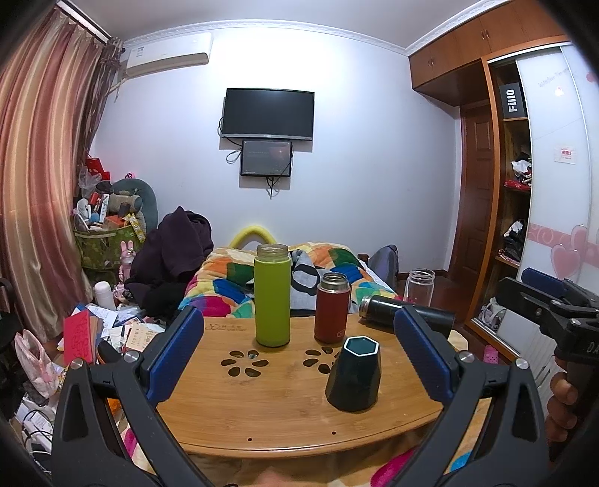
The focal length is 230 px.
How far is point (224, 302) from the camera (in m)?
0.732
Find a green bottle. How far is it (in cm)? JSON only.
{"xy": [273, 259], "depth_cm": 36.4}
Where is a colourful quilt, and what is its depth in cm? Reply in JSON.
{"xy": [219, 290], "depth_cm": 79.7}
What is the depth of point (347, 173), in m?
1.936
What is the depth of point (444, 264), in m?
2.393
